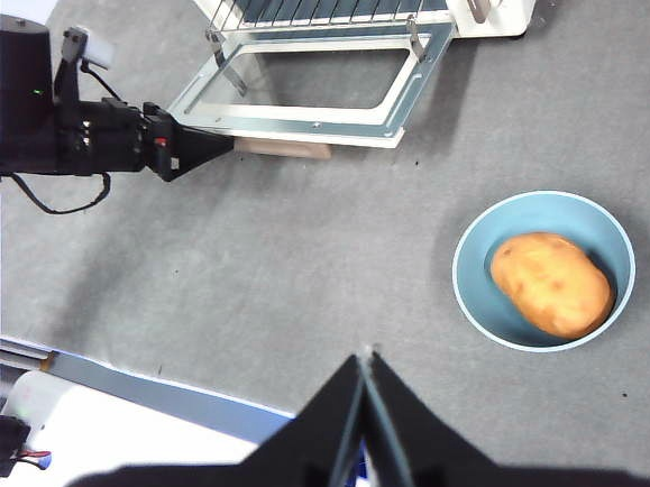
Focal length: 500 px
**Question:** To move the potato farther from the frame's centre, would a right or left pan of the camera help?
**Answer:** left

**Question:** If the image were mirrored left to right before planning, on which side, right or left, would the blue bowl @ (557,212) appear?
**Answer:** left

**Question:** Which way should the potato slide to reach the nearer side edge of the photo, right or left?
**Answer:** right

